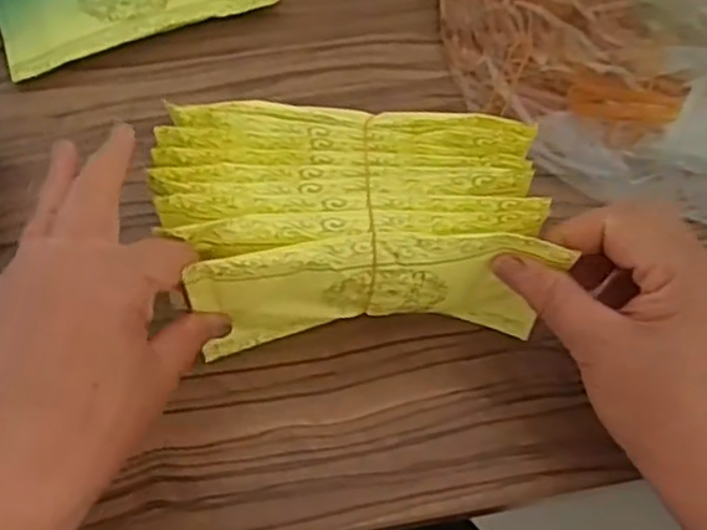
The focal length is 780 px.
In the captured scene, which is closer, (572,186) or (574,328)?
(574,328)

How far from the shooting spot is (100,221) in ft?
1.06

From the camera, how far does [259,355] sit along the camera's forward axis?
40.6 centimetres

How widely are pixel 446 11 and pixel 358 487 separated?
302mm

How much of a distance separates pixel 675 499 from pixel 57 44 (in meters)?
0.43

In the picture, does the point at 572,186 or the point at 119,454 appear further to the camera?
the point at 572,186

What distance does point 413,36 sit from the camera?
51.0cm

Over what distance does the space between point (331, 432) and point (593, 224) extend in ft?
0.52

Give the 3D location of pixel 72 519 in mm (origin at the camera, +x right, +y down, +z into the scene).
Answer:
(-103, 93, 280)

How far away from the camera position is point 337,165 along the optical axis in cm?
36.0

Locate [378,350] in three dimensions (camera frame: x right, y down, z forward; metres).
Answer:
(0.013, 0.045, 0.407)

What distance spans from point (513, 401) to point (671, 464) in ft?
0.30

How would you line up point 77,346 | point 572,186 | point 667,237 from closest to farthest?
point 77,346
point 667,237
point 572,186

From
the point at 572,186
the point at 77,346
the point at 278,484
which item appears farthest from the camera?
the point at 572,186

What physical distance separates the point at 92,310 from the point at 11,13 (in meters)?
0.31

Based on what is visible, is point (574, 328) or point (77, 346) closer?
point (77, 346)

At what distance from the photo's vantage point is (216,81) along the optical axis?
49.1 cm

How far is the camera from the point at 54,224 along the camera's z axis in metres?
0.32

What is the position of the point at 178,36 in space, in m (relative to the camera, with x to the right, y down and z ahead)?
(-0.112, -0.145, 0.499)

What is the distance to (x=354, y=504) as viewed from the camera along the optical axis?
371mm

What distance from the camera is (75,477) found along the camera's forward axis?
0.913ft

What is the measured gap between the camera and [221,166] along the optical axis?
0.36 metres

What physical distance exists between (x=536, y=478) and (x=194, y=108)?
243mm
